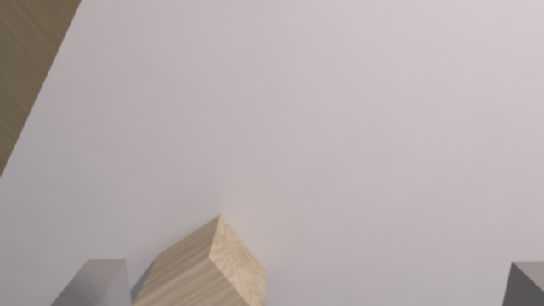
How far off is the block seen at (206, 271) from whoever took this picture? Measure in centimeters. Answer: around 18.0 cm
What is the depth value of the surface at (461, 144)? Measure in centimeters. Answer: around 21.1 cm
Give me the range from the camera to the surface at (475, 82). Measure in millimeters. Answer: around 202 mm
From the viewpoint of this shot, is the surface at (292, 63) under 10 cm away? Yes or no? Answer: no
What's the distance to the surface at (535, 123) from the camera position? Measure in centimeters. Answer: around 20.8 cm
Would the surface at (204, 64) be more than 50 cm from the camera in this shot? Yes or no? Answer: no
